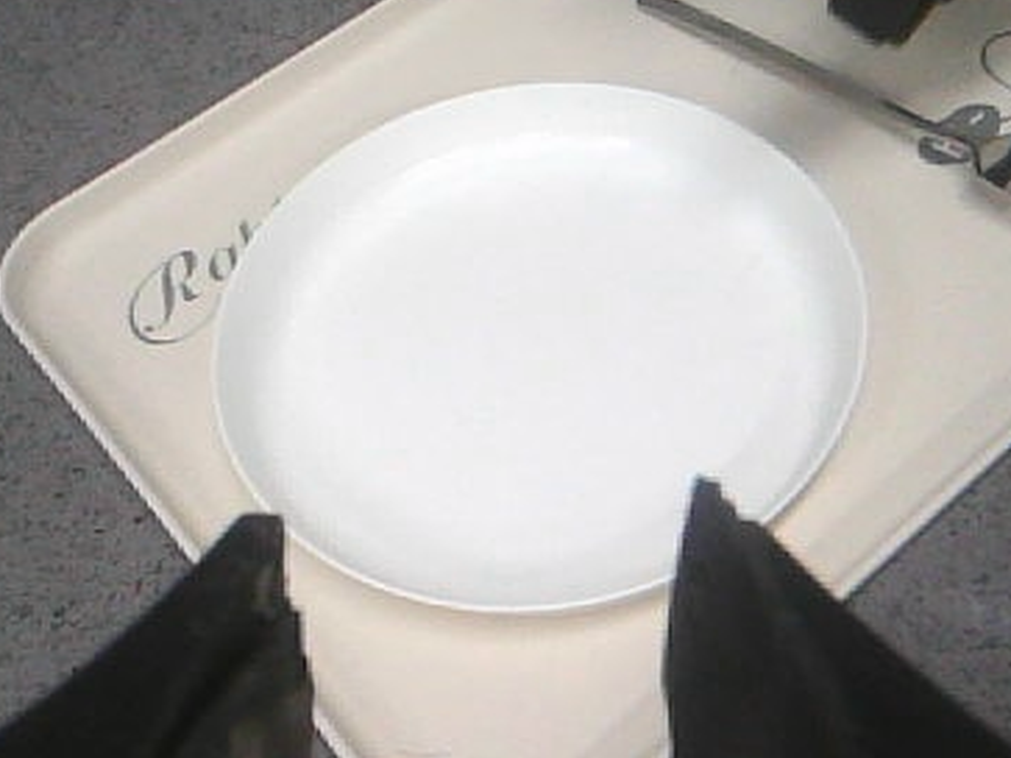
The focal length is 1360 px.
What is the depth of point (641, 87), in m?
0.462
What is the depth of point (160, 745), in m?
0.081
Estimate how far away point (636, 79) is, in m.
0.465
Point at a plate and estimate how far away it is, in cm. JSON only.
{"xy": [541, 305], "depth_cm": 40.6}
